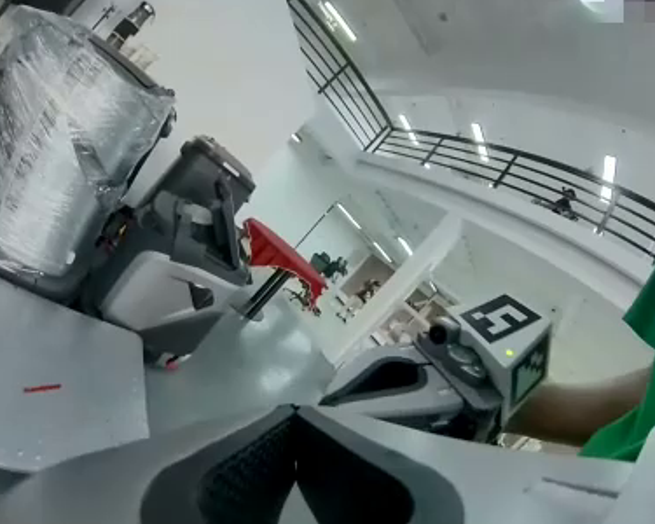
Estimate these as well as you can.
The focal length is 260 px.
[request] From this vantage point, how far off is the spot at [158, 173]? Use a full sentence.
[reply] The distance between the lens and the spot at [158, 173] is 2.07 meters.
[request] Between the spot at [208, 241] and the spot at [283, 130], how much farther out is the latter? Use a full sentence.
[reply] The additional distance from the camera to the spot at [283, 130], beyond the spot at [208, 241], is 1.36 meters.
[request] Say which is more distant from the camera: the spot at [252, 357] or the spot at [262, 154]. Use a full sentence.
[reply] Measured from the camera, the farther of the spot at [252, 357] and the spot at [262, 154] is the spot at [262, 154].
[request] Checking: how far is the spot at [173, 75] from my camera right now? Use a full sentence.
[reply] From the look of it, the spot at [173, 75] is 1.77 meters from the camera.
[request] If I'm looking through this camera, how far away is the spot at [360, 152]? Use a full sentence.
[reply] From the look of it, the spot at [360, 152] is 4.71 meters from the camera.
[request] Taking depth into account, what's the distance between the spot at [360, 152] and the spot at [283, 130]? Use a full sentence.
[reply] Going straight from the spot at [360, 152] to the spot at [283, 130] covers 2.57 meters.
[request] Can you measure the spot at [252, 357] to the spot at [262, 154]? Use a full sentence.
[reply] The vector from the spot at [252, 357] to the spot at [262, 154] has a length of 1.91 meters.
